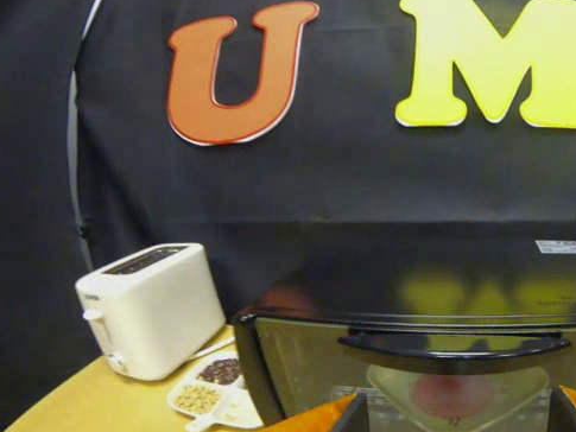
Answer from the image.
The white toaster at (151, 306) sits 0.501 metres from the camera.
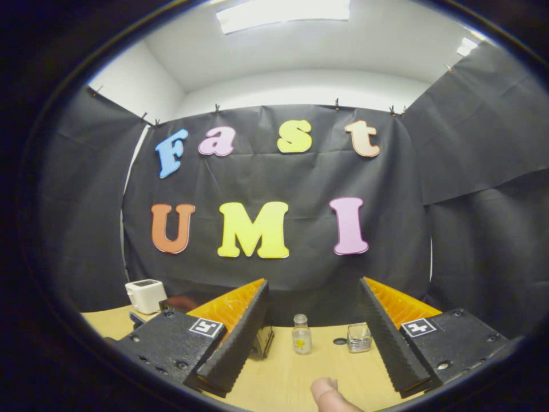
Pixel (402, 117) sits 0.899 metres from the camera.
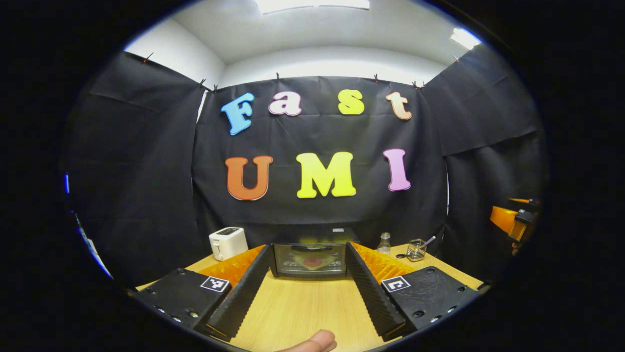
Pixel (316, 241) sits 0.556 metres from the camera.
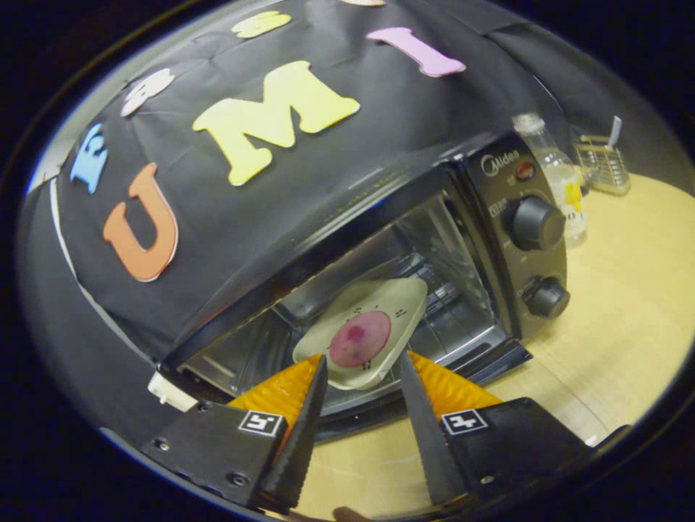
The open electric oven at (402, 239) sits 0.387 metres from the camera.
